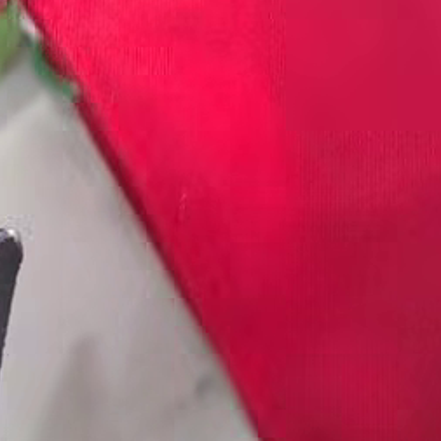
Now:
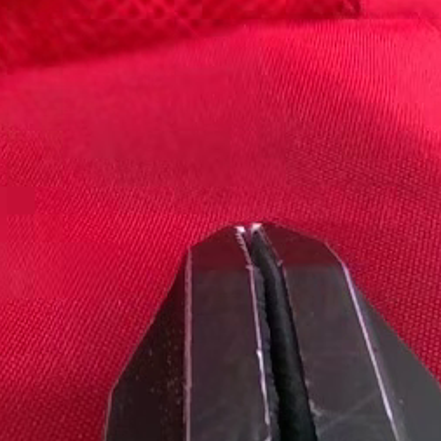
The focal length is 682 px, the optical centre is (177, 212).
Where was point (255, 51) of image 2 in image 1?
out of view
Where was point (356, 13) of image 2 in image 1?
out of view
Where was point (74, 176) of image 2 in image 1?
out of view
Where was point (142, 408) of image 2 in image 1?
on the gripper
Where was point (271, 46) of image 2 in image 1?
out of view
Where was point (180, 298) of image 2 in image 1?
on the gripper
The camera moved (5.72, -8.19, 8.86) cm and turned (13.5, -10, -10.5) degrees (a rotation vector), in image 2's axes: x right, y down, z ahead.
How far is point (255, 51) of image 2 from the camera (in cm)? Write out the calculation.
Same point in image 1: out of view, so can't triangulate
Depth ≈ 12.4 cm
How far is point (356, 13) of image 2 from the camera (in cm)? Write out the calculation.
Same point in image 1: out of view, so can't triangulate
Depth ≈ 13.5 cm
